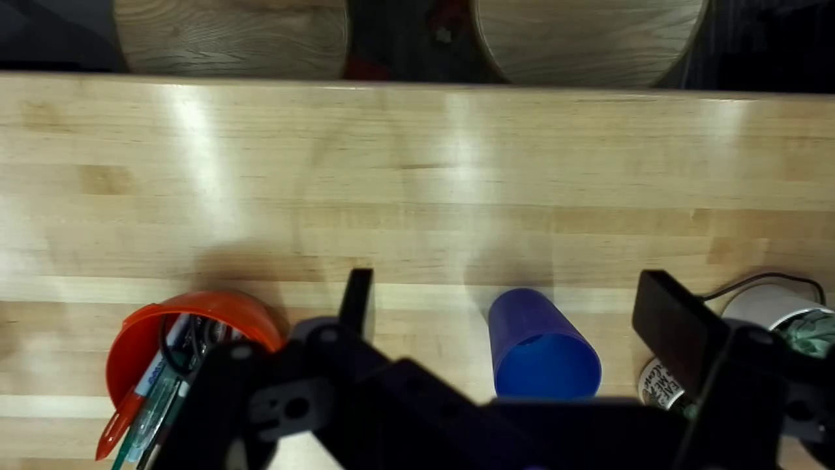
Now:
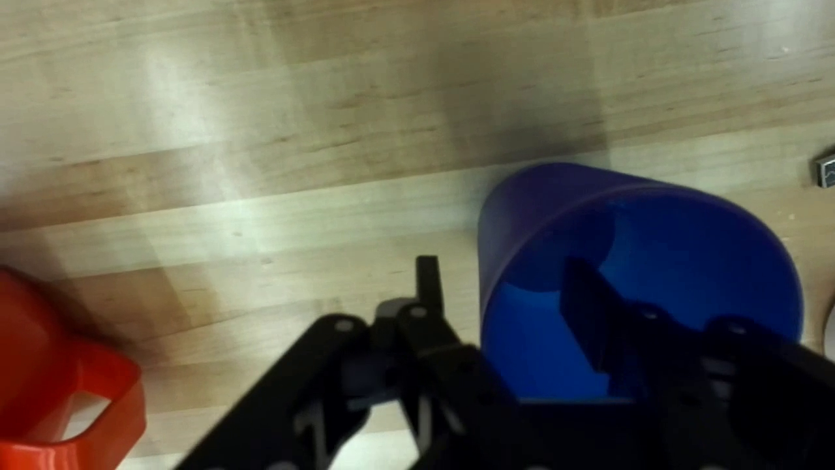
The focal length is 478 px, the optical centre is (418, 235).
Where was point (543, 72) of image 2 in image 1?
[530, 251]
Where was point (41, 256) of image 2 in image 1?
[274, 294]
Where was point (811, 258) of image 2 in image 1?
[636, 346]
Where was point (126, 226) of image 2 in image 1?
[320, 287]
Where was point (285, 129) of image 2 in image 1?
[409, 256]
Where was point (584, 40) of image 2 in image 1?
[549, 241]
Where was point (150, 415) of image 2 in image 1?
hidden
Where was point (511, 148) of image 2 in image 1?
[510, 279]
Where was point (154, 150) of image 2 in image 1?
[344, 256]
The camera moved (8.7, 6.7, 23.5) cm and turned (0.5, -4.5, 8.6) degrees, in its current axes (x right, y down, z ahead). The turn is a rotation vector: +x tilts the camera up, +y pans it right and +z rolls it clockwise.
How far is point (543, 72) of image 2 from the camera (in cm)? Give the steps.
Match in image 1: (530, 251)
Lens distortion: small
Without the rotation = (530, 251) rotated by (-0.5, 4.5, -8.6) degrees = (572, 235)
Disparity in y = 235 - 72 = 163 px
Pixels from centre = 235 - 235 = 0 px
Depth = (focal length × move down - pixels from centre × move ahead) / disparity = (478 × 6.7 - 0 × 23.5) / 163 = (3202.6 - 0) / 163 = 3202.6 / 163 = 19.6 cm
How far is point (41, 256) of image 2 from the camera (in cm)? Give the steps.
Match in image 1: (274, 294)
Lens distortion: small
Without the rotation = (274, 294) rotated by (-0.5, 4.5, -8.6) degrees = (324, 315)
Disparity in x = 324 - 41 = 283 px
Pixels from centre = 324 - 418 = -94 px
Depth = (focal length × move right - pixels from centre × move ahead) / disparity = (478 × 8.7 - (-94) × 23.5) / 283 = (4158.6 - (-2209)) / 283 = 6367.6 / 283 = 22.5 cm
